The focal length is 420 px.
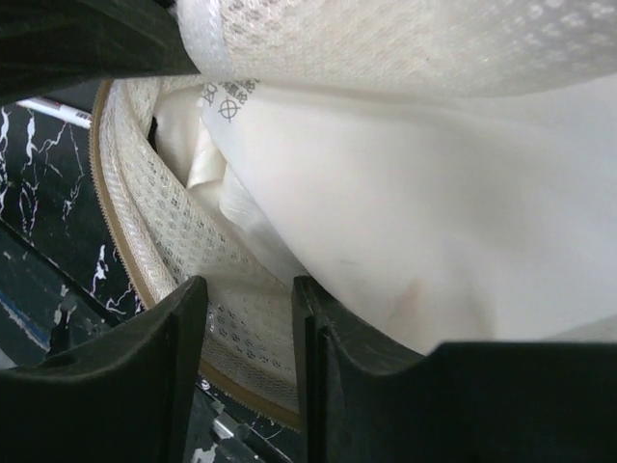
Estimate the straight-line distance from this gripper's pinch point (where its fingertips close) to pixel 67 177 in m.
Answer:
0.205

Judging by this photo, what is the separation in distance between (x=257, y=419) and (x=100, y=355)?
20.6 cm

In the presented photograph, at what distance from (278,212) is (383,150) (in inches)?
1.34

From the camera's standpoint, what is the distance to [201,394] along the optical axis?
0.862 ft

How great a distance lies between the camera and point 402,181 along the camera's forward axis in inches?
4.72

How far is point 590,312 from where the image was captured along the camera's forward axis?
11.2cm

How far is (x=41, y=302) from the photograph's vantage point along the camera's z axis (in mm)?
321

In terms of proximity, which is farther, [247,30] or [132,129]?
[132,129]

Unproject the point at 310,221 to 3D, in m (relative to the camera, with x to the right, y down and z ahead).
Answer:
(0.000, -0.003, 0.120)

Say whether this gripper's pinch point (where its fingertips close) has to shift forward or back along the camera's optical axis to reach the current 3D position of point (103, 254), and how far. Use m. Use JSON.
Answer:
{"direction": "forward", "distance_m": 0.129}

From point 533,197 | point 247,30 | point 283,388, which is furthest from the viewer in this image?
point 283,388

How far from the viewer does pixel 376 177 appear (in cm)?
12.0

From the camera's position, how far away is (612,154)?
0.349 feet

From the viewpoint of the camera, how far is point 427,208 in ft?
0.394

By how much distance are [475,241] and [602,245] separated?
0.029 metres

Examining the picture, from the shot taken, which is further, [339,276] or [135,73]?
[339,276]

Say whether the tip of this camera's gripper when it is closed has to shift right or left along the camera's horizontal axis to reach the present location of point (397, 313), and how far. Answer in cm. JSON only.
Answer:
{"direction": "right", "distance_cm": 4.7}

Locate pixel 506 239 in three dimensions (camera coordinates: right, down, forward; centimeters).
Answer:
(5.3, 0.2, 11.7)

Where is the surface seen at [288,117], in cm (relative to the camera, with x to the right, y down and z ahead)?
(-0.6, -3.1, 11.5)

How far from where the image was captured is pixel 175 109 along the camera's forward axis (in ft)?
0.404

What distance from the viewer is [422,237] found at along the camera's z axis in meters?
0.120

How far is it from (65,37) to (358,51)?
6.4 cm

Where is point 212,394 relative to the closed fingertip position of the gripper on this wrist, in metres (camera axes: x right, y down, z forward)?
(-0.040, 0.085, 0.112)

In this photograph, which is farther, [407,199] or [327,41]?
[407,199]

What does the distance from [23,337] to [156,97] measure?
1.087 ft

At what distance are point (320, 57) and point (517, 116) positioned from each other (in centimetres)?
5.5

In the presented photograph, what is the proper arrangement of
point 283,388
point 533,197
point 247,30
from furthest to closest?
point 283,388 → point 533,197 → point 247,30
